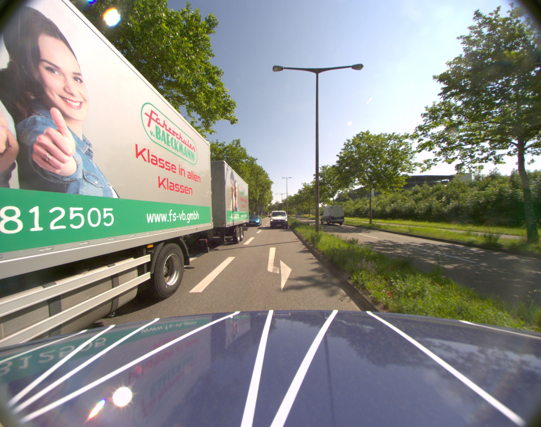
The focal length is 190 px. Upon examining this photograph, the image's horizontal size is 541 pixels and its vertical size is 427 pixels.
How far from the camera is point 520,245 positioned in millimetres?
8342

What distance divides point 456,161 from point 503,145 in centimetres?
377

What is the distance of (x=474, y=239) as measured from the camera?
1025cm

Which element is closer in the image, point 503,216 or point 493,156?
point 493,156

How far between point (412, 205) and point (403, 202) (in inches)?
102

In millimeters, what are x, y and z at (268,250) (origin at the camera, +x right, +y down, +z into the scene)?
(-124, 1591, 8783)

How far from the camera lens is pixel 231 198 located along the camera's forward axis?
27.9 ft

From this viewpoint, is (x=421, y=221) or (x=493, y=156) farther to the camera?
(x=421, y=221)

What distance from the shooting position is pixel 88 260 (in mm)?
2074

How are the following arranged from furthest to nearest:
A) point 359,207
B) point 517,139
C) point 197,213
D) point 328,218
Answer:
point 359,207
point 328,218
point 517,139
point 197,213

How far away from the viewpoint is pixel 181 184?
409 centimetres

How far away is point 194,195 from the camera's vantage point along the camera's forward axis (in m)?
4.71

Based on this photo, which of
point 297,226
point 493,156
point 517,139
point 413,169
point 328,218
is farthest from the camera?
point 328,218

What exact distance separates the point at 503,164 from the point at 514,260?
26.7ft

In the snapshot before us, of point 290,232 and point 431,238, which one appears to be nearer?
point 431,238

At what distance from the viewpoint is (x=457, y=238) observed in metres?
10.8

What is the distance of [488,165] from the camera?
10.9 metres

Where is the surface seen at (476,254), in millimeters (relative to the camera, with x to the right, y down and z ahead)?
(8549, 1636, 7915)

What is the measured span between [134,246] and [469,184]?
130 ft

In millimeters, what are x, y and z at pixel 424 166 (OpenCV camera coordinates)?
(10519, -3373, 13055)

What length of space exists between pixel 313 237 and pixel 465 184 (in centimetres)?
3318

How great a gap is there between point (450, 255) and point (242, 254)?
8526mm

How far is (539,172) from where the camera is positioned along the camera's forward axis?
19692 mm
